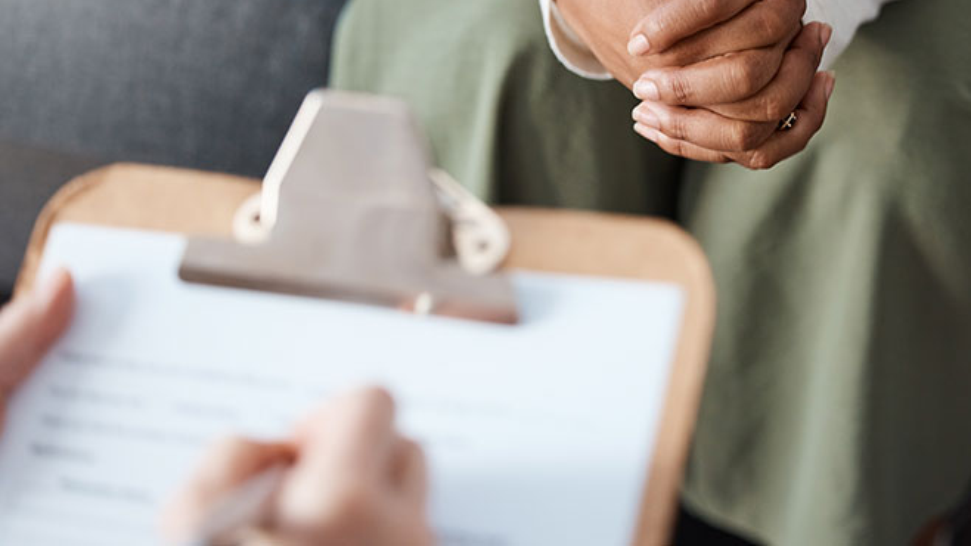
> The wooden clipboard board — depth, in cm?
50.1 centimetres.
